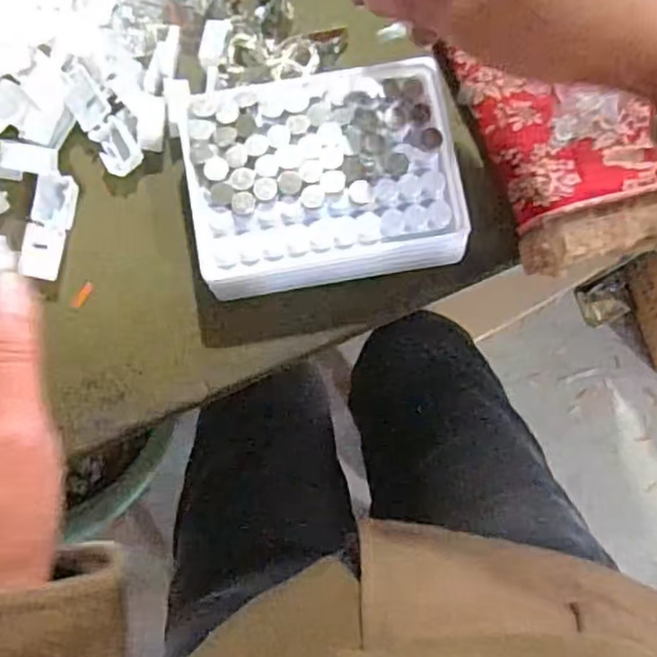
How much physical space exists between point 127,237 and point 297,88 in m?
0.12

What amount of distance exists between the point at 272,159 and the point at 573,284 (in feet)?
2.69

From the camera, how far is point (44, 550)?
0.788ft

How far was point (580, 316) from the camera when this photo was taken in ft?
3.46

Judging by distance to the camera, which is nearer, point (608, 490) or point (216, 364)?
point (216, 364)

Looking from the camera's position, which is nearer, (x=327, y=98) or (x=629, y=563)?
(x=327, y=98)

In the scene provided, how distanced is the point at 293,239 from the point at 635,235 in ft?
0.56

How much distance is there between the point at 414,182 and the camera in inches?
13.15

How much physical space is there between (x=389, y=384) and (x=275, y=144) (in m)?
0.31

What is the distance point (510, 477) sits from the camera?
0.54 m

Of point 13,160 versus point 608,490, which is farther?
point 608,490

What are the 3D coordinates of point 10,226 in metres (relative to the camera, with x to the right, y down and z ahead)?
(-0.168, -0.053, 0.359)

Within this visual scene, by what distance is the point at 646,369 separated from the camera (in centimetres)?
105.5

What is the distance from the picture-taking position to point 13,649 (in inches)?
9.08

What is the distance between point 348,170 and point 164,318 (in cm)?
12.1

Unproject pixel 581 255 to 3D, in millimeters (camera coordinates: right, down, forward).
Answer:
(126, -36, 344)

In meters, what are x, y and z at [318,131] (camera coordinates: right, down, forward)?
(-0.005, -0.095, 0.332)

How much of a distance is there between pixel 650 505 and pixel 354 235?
0.90 metres

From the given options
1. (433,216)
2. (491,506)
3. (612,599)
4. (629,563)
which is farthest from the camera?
(629,563)

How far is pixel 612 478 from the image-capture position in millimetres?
1034

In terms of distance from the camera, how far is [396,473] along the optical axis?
0.57 meters

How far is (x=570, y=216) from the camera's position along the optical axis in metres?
0.34

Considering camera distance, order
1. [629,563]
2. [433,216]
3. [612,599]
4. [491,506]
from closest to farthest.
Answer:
1. [433,216]
2. [612,599]
3. [491,506]
4. [629,563]
